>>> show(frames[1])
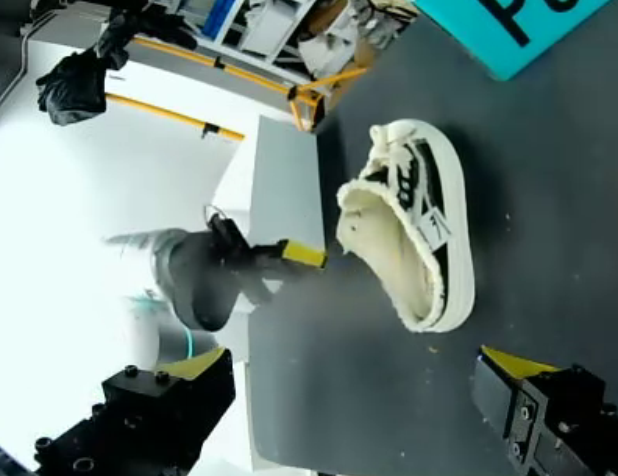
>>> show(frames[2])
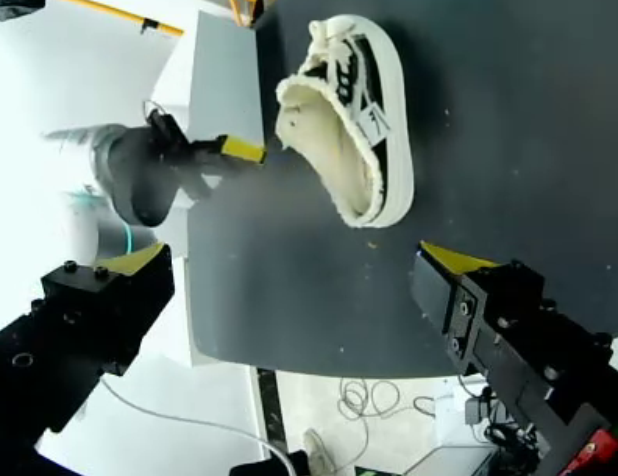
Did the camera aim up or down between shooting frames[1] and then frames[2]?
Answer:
down
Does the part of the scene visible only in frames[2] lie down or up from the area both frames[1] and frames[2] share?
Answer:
down
